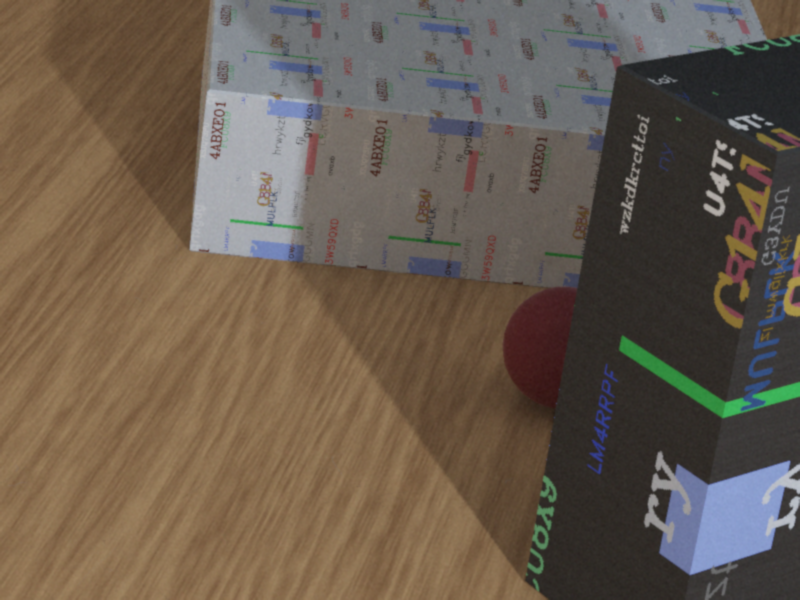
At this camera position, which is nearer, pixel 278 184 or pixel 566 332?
pixel 566 332

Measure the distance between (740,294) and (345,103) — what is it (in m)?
0.27

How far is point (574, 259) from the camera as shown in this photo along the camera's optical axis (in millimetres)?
990

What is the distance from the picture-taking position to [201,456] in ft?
2.81

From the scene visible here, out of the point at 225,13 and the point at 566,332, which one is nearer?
the point at 566,332

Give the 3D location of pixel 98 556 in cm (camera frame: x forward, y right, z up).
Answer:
(79.6, -8.6, -7.3)

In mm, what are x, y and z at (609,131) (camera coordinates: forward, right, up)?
(750, 56, 45)

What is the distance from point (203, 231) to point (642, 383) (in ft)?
0.86

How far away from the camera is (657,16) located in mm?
1084

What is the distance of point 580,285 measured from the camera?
30.34 inches

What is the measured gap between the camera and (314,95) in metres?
0.96

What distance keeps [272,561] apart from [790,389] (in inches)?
6.33

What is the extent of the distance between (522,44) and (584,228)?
8.9 centimetres

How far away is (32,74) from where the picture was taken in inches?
43.68

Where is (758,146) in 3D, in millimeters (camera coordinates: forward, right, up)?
(707, 90, 39)

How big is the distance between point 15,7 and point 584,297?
47.1cm

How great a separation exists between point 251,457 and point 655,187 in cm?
18.2

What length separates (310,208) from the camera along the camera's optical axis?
0.98 metres

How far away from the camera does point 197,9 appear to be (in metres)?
1.20

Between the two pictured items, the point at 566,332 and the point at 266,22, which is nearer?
the point at 566,332

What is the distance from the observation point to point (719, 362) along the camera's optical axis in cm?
73.2
